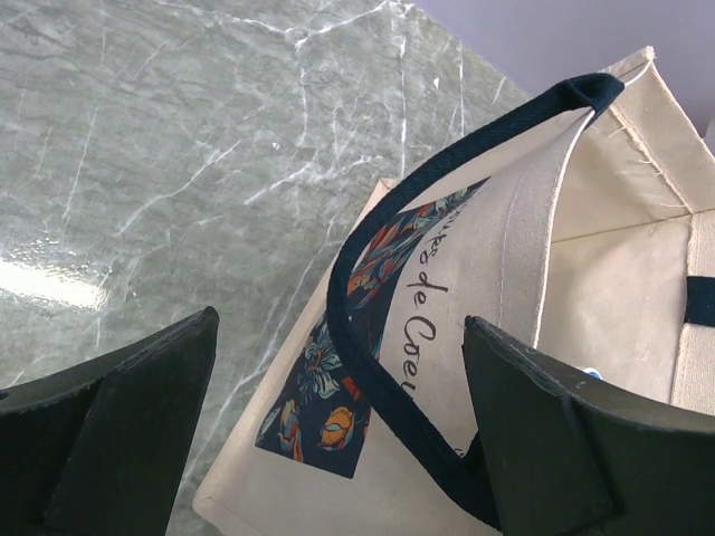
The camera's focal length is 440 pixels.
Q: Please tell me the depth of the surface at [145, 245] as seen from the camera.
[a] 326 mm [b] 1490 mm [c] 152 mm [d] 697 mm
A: a
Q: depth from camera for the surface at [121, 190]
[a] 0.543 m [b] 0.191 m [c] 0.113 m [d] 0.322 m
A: d
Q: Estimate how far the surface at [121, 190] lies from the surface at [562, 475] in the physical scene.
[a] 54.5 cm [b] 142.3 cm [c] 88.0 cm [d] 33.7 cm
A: d
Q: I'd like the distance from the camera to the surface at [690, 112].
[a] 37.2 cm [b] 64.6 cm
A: b
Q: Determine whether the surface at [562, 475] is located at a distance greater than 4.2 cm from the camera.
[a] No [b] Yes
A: b
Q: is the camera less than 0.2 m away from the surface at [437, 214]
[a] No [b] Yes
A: a
